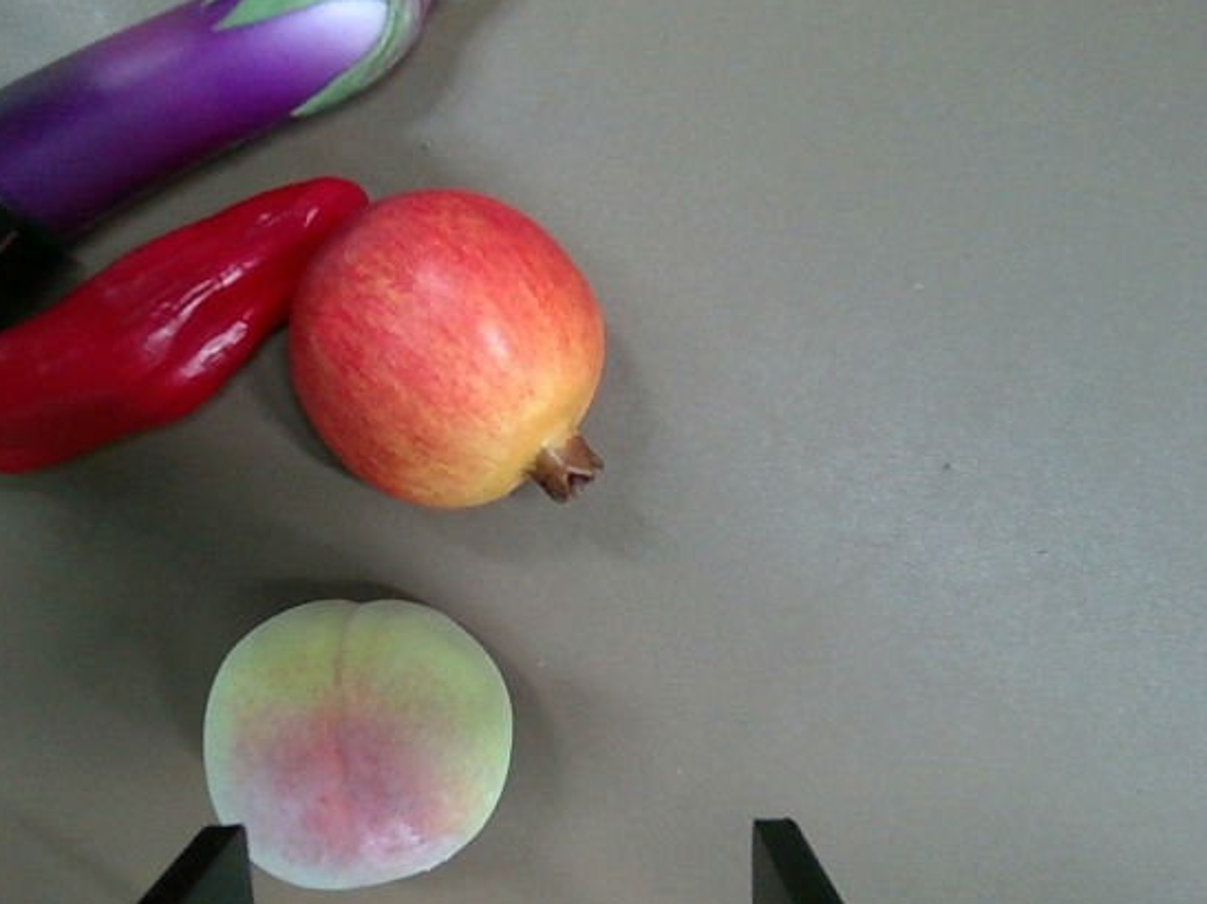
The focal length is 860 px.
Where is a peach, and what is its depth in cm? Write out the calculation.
Position in the image: (358, 746)
Opposite edges: (204, 745), (510, 745)
Apparent size = 510 - 204 = 306 px
Actual size: about 7.5 cm
Depth = focal length * actual size / apparent size = 860 * 7.5 / 306 = 21.1 cm
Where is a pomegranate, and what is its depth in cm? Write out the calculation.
Position in the image: (446, 349)
Opposite edges: (447, 190), (447, 508)
Apparent size = 508 - 190 = 318 px
Actual size: about 7.4 cm
Depth = focal length * actual size / apparent size = 860 * 7.4 / 318 = 20.0 cm
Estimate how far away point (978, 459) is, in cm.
24.9
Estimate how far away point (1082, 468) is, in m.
0.248
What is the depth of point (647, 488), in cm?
25.4
